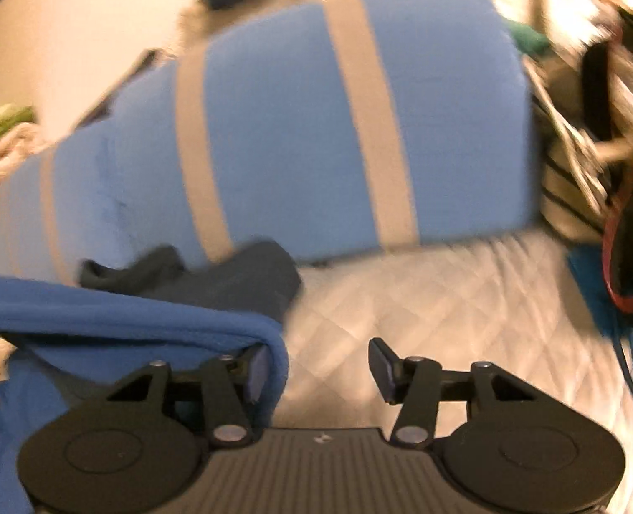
The spot at (79,257) and the spot at (350,279): distance, in centimeters? Leave out the unit.
Answer:
47.5
The spot at (146,158) and the spot at (519,64): distance, in centimeters? Leave out the unit.
Answer:
46.5
The spot at (310,388) and the spot at (522,271): distance, in centimeters? Leave out the unit.
Answer:
22.6
Is the spot at (310,388) nearer than 53 cm to the camera or not? (Y/N)
Answer:
Y
distance from camera to the spot at (350,279), in centimeters? Leave out the unit.
Answer:
29.6
Which of these is closer to the viewer: the spot at (240,507) or the spot at (146,158)?
Answer:
spot at (240,507)
